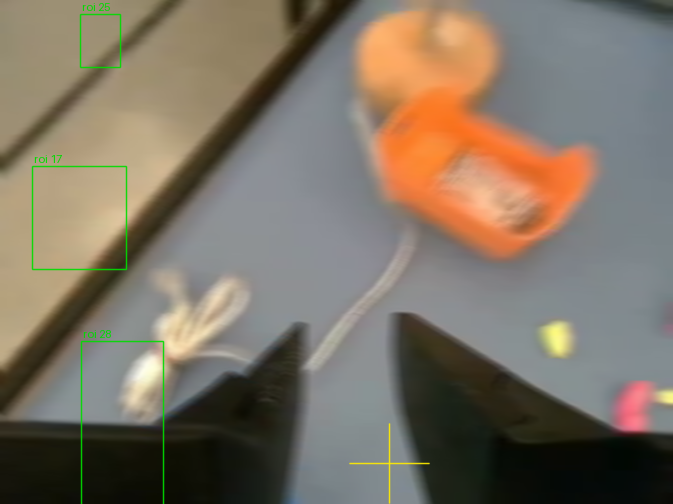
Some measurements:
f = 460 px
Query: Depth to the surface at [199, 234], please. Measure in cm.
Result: Approx. 39.8 cm.
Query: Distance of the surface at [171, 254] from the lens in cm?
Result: Approx. 38.9 cm.
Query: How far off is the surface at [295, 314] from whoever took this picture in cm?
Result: Approx. 36.7 cm.
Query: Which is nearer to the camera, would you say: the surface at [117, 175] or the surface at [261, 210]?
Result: The surface at [261, 210].
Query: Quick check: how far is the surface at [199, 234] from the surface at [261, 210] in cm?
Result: Approx. 5.9 cm.
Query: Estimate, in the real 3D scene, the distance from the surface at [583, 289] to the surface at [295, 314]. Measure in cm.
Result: Approx. 23.0 cm.
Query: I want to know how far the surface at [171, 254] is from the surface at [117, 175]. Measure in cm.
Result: Approx. 115.4 cm.
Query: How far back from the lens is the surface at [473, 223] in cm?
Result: Approx. 35.4 cm.
